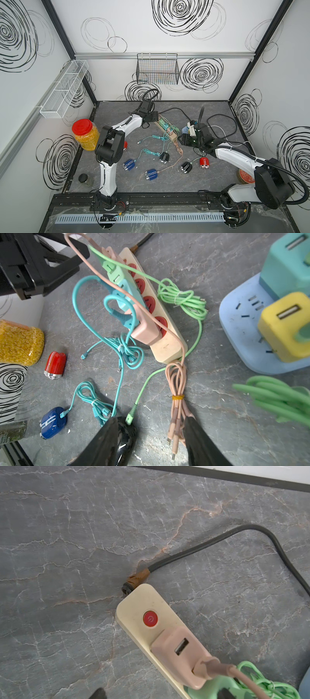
Prompt: Does the direction the gripper faces take it within 2 cm of the green adapter at (207,694)? True or false?
Response: false

Prompt: Does the direction the gripper faces take it within 2.7 cm of the pink adapter at (180,655)? True or false?
Response: true

Prompt: fingertips to the pink adapter at (180,655), forward component along the gripper's pointing direction only?
Response: The pink adapter at (180,655): 3.2 cm.

Prompt: how far in front of the tool tip is the green adapter at (207,694), along the approach
Response: About 2.0 cm.

